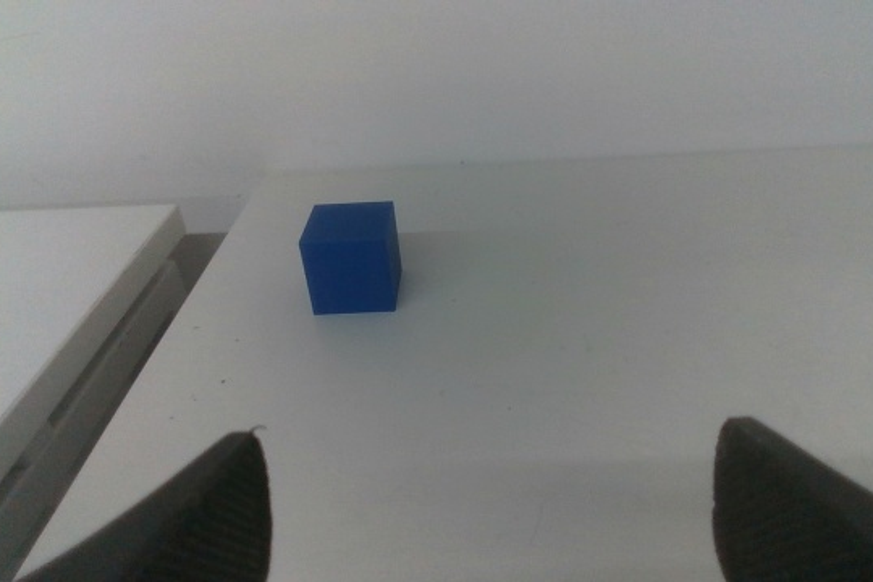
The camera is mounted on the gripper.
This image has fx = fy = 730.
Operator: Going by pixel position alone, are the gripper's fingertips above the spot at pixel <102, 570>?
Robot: Yes.
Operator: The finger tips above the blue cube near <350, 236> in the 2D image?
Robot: No.
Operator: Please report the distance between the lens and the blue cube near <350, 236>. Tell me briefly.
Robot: Somewhere near 40.9 cm.
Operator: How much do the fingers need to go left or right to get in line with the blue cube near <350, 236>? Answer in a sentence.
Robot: My estimate is 6.9 cm to the left.
